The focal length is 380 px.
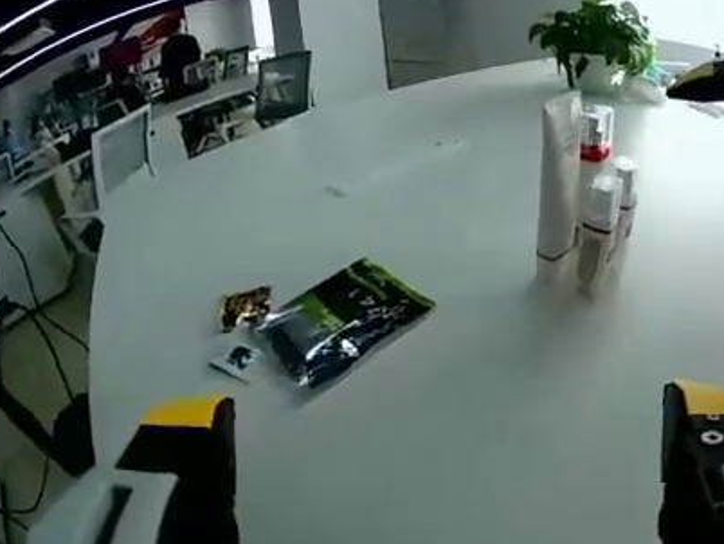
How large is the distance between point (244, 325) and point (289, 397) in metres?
0.116

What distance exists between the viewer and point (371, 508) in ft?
0.741

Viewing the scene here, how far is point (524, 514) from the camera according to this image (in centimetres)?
19.5

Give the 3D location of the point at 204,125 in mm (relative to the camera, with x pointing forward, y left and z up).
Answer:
(2530, 1229, 1025)

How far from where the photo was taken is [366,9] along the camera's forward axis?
2.621m

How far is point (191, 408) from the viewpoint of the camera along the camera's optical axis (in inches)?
3.94

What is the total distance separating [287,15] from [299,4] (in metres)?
0.235

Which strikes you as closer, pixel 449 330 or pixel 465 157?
pixel 449 330

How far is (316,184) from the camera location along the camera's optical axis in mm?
658

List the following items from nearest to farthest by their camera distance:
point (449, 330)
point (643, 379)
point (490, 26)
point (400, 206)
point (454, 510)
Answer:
point (454, 510)
point (643, 379)
point (449, 330)
point (400, 206)
point (490, 26)

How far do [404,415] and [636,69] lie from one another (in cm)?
117.1

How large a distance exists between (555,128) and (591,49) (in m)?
0.880

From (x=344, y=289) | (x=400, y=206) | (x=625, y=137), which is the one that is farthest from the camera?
(x=625, y=137)

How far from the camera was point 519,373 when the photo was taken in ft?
0.928

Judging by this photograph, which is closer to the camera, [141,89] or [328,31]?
[328,31]

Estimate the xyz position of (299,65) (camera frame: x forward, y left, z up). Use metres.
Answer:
(2.066, 0.433, 1.225)

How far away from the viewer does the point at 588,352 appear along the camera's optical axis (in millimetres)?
277

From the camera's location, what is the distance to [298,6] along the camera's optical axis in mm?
2378

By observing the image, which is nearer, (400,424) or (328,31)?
(400,424)

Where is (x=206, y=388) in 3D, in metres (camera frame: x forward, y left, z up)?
(0.338, 0.155, -0.115)

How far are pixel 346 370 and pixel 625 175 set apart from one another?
308 millimetres

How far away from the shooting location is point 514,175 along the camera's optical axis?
55.1 centimetres

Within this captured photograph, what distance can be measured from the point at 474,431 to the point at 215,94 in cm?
281.0
